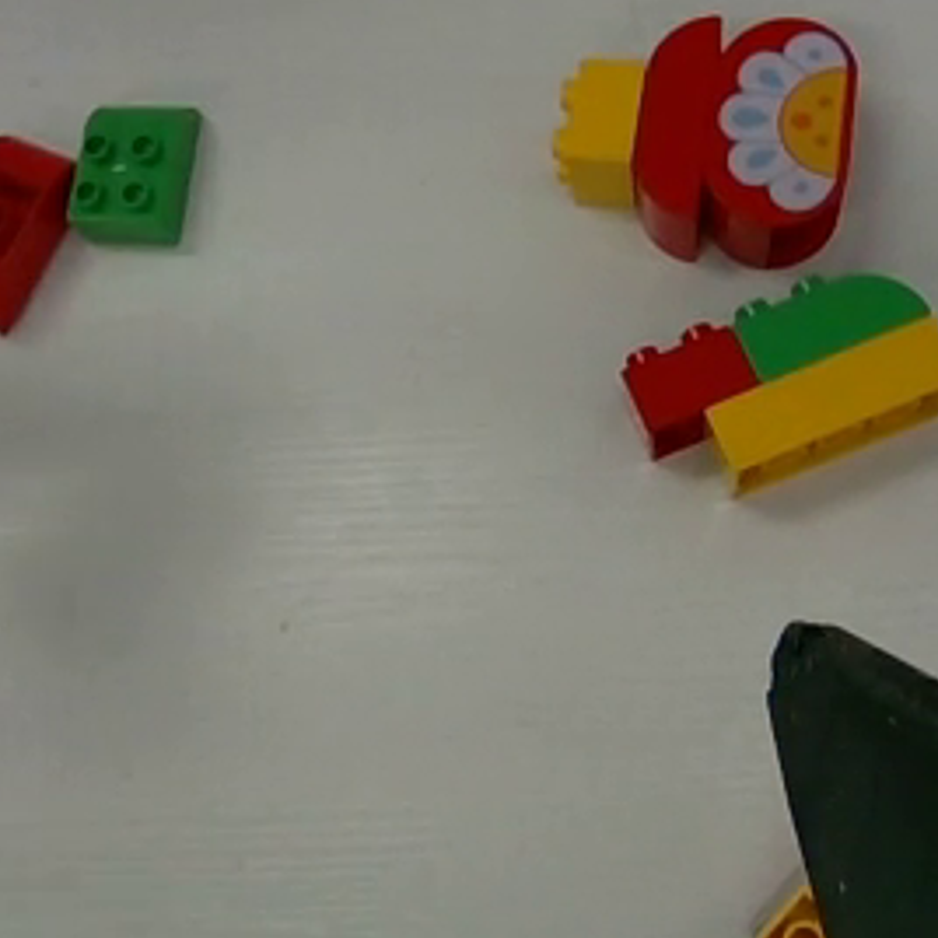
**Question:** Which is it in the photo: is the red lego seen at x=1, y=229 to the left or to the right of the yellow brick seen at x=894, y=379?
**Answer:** left

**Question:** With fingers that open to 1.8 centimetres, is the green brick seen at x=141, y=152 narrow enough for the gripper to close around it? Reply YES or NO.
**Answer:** NO

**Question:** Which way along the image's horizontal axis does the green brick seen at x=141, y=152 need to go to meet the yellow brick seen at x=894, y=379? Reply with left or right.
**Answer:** right

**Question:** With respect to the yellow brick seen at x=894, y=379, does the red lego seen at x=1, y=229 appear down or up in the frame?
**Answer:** up

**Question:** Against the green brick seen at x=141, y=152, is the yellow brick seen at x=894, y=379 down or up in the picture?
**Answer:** down

